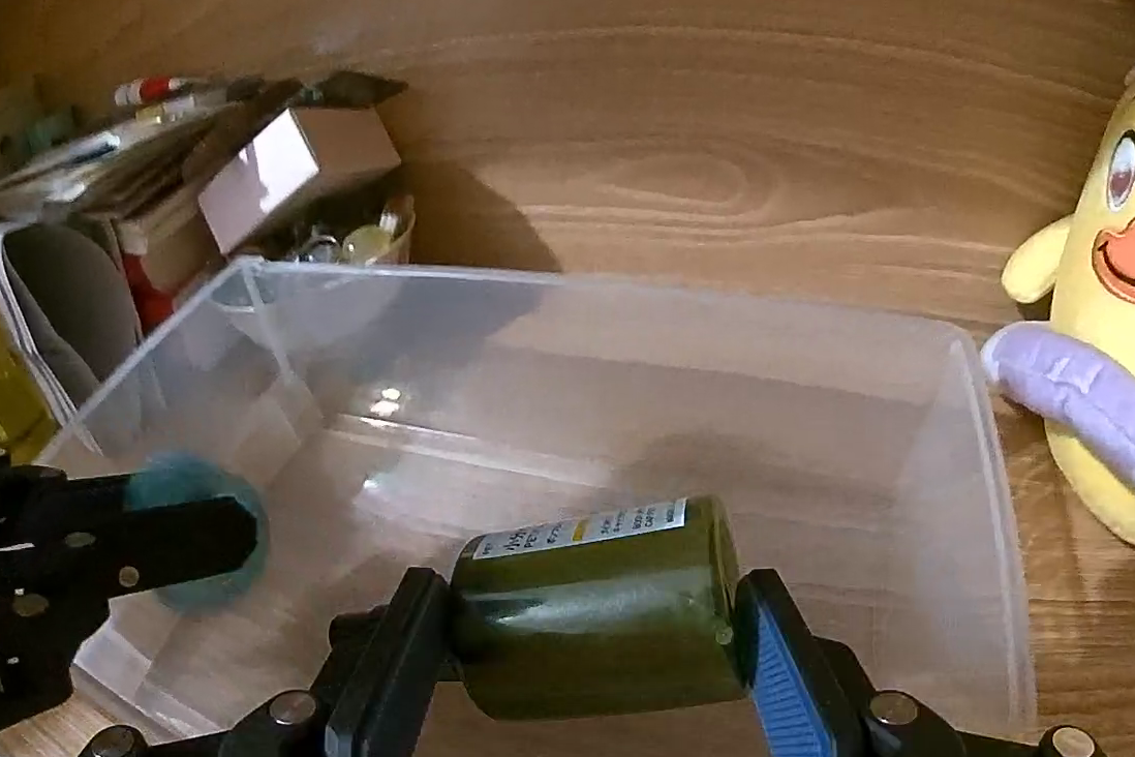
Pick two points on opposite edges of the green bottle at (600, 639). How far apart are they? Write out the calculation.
Physical size ≈ 3.8 cm
Edges: (579, 517), (614, 712)
Size in pixels = √((614 − 579)² + (712 − 517)²) = 198 px
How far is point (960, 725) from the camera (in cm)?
10.1
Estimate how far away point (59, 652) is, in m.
0.08
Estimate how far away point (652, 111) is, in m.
0.25
